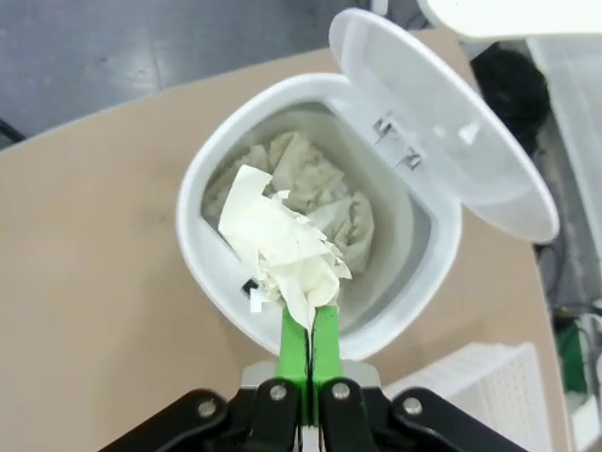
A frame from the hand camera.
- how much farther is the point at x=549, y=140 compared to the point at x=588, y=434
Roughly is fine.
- 42 cm more distance.
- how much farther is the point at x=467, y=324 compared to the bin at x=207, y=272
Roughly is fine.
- 17 cm more distance.
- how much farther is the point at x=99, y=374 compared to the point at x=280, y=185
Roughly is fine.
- 5 cm more distance.
